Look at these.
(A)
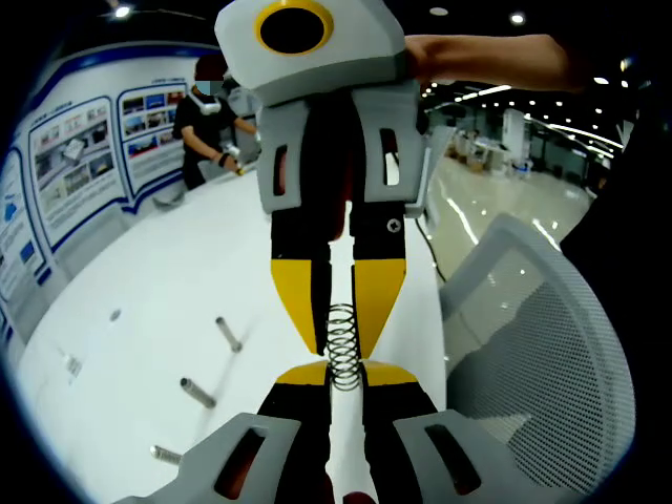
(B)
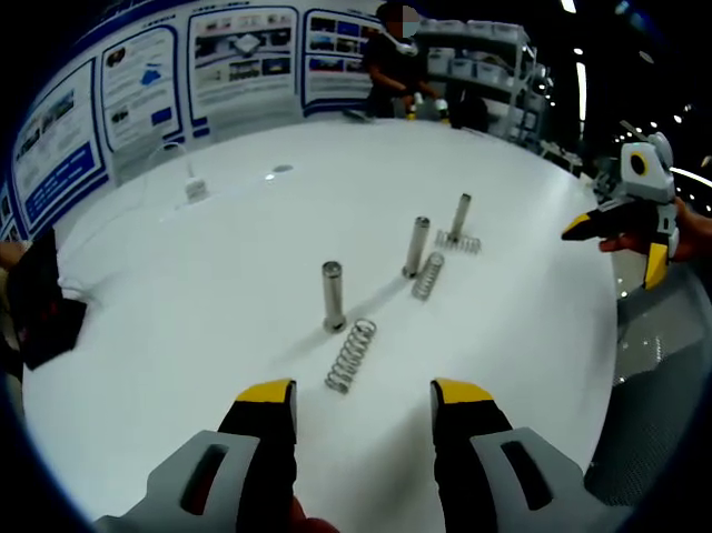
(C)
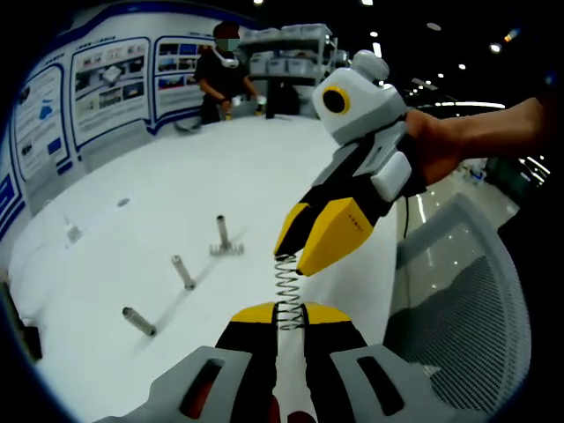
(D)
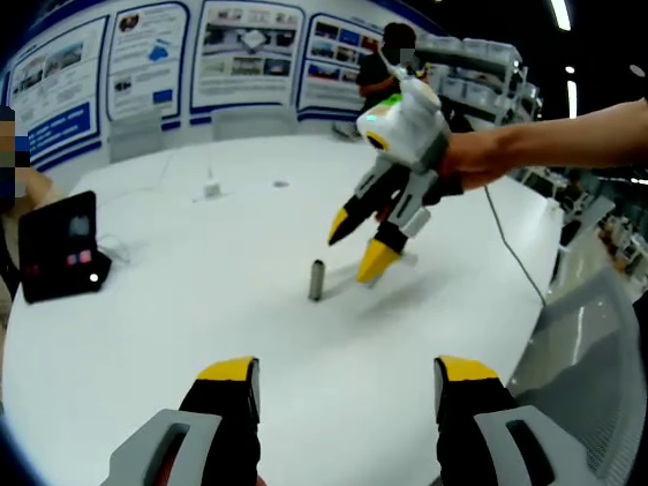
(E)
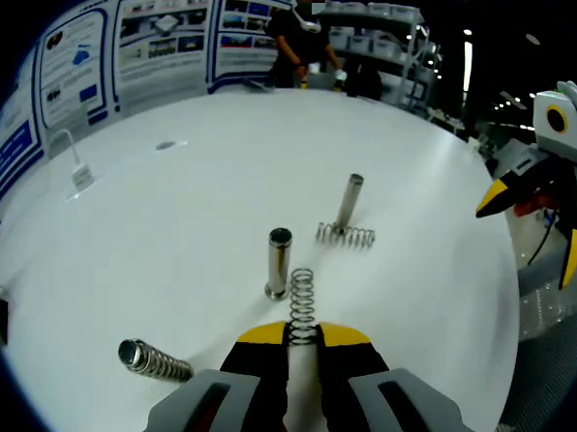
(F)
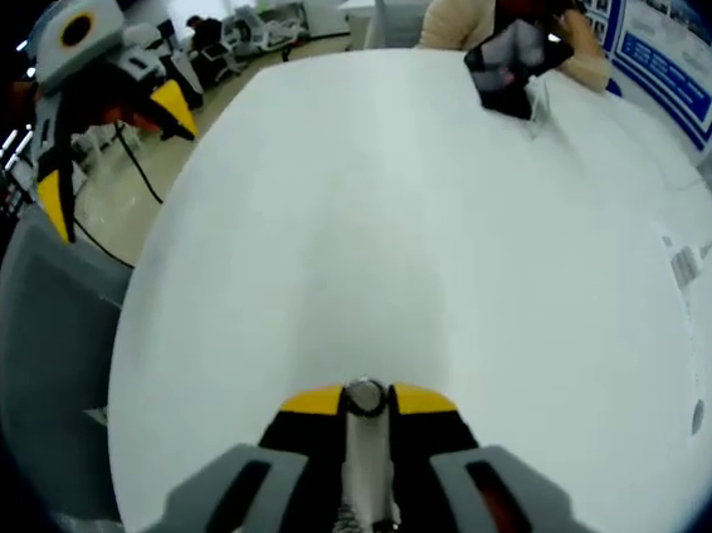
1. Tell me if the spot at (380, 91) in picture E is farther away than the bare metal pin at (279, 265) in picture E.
Yes
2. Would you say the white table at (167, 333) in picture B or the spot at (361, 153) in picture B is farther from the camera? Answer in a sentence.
Of the pair the white table at (167, 333) in picture B and the spot at (361, 153) in picture B, the one farther out is the spot at (361, 153) in picture B.
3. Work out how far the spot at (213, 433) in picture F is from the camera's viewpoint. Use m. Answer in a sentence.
The spot at (213, 433) in picture F sits 0.13 m from the camera.
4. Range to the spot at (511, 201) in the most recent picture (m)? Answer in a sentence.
The camera is separated from the spot at (511, 201) in the most recent picture by 0.18 m.
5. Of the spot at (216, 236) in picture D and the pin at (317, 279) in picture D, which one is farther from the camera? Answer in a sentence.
Ranking the pin at (317, 279) in picture D and the spot at (216, 236) in picture D by depth, the farther comes out as the spot at (216, 236) in picture D.
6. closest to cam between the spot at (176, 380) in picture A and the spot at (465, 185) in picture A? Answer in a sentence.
Between the spot at (176, 380) in picture A and the spot at (465, 185) in picture A, the one more in the foreground is the spot at (176, 380) in picture A.
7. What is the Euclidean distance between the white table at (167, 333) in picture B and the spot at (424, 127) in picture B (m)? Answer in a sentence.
The Euclidean distance from the white table at (167, 333) in picture B to the spot at (424, 127) in picture B measures 1.20 m.
